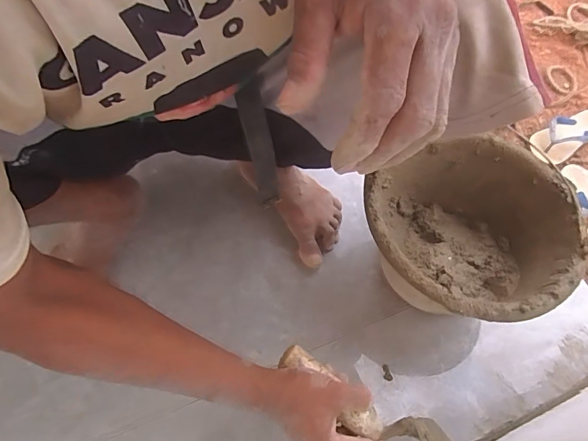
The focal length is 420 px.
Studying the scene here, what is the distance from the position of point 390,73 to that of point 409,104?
0.73 inches

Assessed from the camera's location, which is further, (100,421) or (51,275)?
(100,421)

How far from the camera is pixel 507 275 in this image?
1.812 feet

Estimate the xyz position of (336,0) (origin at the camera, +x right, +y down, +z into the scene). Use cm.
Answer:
(2.1, -11.1, 21.1)

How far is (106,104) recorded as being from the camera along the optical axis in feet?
0.816

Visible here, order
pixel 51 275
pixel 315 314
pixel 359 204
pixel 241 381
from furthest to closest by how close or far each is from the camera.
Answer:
pixel 359 204
pixel 315 314
pixel 241 381
pixel 51 275

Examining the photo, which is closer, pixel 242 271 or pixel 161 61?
pixel 161 61

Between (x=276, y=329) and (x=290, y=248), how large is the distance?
126mm

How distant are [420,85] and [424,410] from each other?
18.55 inches

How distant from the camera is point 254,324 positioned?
22.79 inches

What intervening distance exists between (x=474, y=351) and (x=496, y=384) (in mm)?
48

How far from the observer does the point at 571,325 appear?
1.965 ft

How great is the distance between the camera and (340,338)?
574 millimetres

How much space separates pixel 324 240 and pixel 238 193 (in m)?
0.167

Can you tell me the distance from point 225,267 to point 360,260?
0.670ft

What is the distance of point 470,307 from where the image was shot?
437mm

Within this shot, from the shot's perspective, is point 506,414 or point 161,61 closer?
point 161,61

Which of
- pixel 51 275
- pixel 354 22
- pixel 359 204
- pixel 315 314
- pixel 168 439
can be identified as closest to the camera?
pixel 354 22

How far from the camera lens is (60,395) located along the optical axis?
1.727 feet

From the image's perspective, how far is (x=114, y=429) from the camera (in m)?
0.506

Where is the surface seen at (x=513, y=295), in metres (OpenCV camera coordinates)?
(0.279, 0.096, 0.528)

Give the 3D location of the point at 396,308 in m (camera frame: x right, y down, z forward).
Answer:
(0.148, 0.126, 0.601)

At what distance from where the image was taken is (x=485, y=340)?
0.580 m
